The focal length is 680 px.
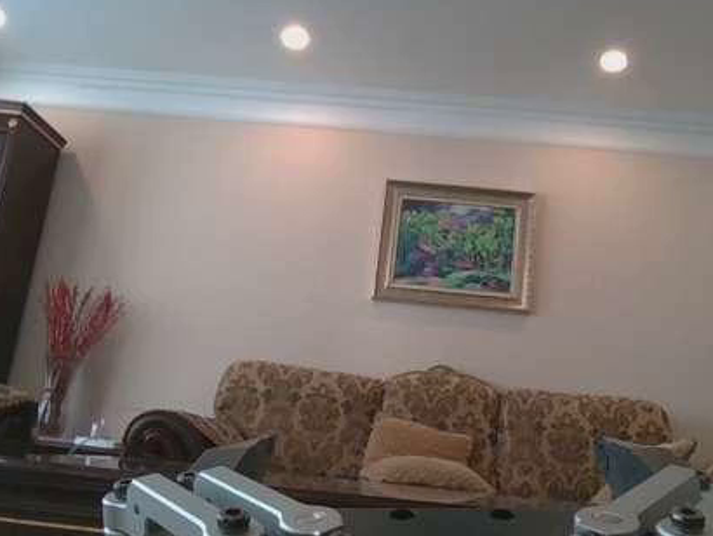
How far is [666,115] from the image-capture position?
11.798 ft

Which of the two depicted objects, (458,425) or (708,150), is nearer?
(458,425)

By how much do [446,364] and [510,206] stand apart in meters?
0.902

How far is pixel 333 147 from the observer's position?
374.4cm

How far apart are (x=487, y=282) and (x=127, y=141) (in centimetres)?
210.7

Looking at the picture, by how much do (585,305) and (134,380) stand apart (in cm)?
229.7

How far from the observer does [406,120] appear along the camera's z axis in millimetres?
3751

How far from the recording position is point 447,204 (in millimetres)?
3579

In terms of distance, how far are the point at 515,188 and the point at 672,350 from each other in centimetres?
114.8

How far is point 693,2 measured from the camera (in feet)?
9.074

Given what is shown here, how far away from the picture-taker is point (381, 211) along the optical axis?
361.3cm

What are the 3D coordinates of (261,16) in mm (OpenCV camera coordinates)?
(-440, -1177, 3268)

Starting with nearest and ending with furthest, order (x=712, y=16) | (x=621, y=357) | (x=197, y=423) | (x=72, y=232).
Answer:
(x=197, y=423) → (x=712, y=16) → (x=621, y=357) → (x=72, y=232)

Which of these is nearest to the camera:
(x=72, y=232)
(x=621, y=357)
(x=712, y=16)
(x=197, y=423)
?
(x=197, y=423)

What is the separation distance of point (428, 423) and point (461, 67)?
178.7 cm

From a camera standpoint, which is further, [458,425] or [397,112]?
[397,112]

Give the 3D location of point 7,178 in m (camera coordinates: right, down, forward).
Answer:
(-1.680, -0.430, 3.410)

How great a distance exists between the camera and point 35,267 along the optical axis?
3673mm

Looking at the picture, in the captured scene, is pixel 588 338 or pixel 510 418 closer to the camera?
pixel 510 418

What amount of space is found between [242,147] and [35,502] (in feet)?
9.109

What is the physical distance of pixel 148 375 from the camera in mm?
3462

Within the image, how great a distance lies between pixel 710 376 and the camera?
3.229 m

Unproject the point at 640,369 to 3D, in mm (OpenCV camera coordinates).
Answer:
(1409, 505, 3267)
